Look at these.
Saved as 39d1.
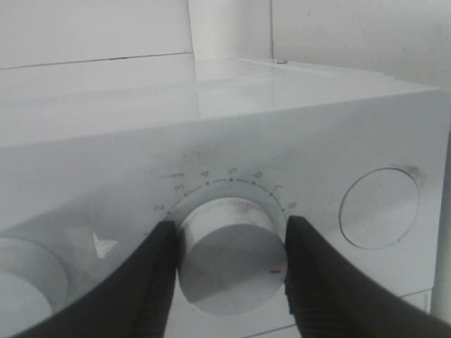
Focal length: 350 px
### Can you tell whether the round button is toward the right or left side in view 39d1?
right

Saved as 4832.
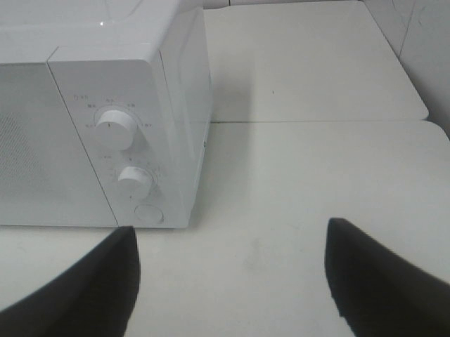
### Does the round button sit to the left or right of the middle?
left

